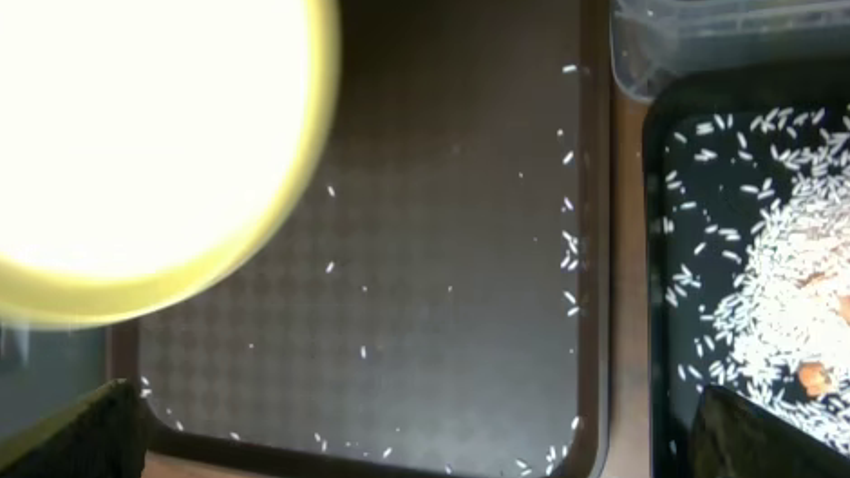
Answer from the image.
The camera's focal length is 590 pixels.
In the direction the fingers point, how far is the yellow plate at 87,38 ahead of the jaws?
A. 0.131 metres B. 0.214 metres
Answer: A. 0.131 metres
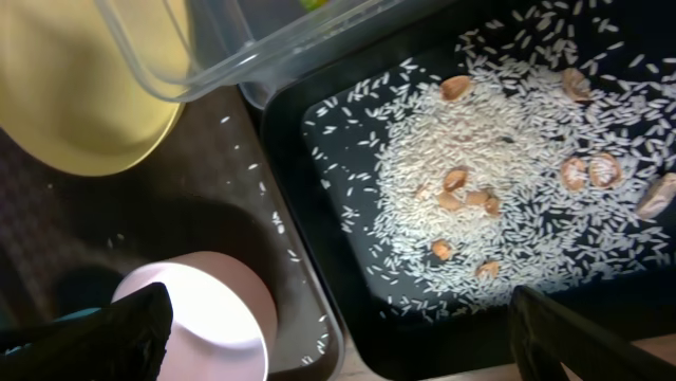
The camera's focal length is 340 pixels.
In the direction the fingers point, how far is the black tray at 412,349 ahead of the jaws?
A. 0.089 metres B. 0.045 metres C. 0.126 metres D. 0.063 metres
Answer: A. 0.089 metres
